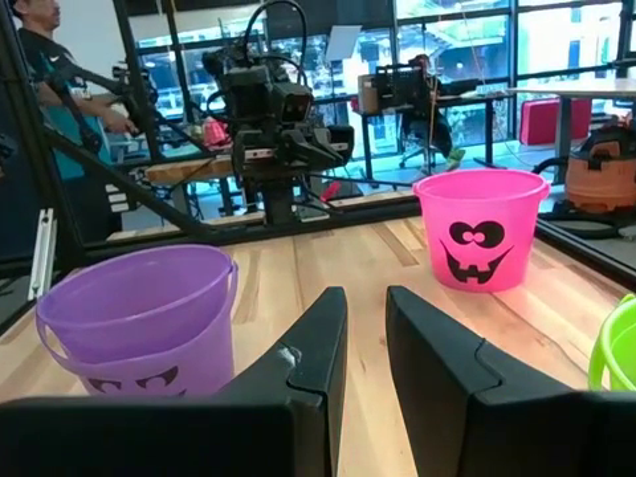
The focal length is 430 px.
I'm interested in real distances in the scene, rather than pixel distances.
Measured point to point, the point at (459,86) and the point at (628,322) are 4.70 m apart.
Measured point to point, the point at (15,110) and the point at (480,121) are 4.85 m apart.
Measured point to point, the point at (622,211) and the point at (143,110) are 2.92 m apart.
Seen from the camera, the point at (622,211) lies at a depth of 2.76 m.
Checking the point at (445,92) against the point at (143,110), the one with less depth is the point at (143,110).
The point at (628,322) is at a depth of 0.22 m.
